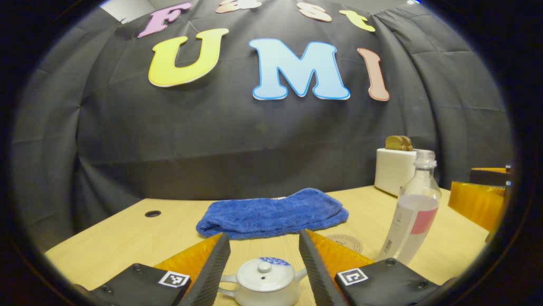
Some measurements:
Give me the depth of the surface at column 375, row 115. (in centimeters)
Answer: The camera is 62.1 cm from the surface at column 375, row 115.
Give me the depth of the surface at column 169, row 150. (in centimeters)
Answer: The camera is 54.5 cm from the surface at column 169, row 150.
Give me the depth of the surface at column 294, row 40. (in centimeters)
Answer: The camera is 57.9 cm from the surface at column 294, row 40.
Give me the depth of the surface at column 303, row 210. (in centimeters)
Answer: The camera is 40.1 cm from the surface at column 303, row 210.
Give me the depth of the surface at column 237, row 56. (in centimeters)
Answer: The camera is 56.0 cm from the surface at column 237, row 56.
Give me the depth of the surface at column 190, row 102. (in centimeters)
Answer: The camera is 54.5 cm from the surface at column 190, row 102.
